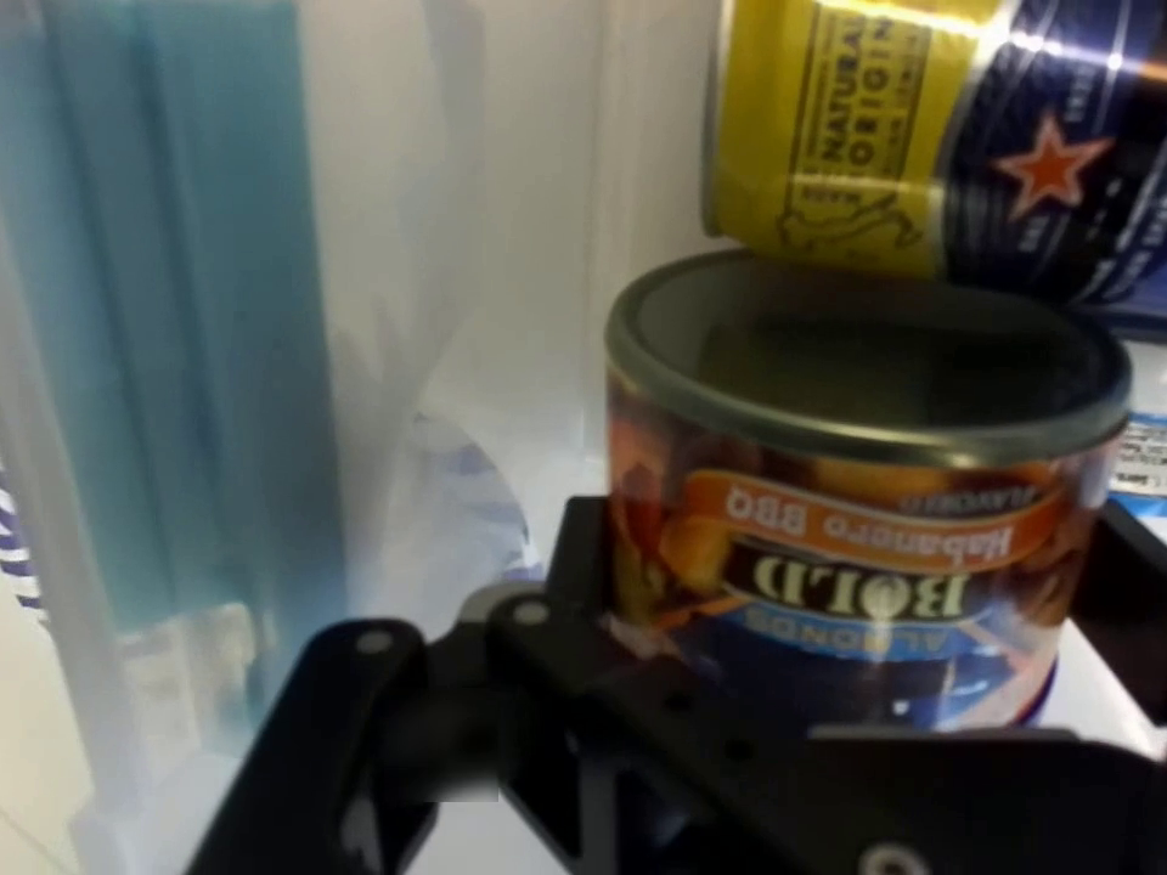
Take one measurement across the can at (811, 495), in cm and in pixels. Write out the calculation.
Physical size: about 6.8 cm
Edges: (610, 464), (1088, 539)
Apparent size = sqrt((1088 - 610)^2 + (539 - 464)^2) = 484 px
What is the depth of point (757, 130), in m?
0.12
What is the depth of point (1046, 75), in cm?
11.1
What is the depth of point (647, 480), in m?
0.12
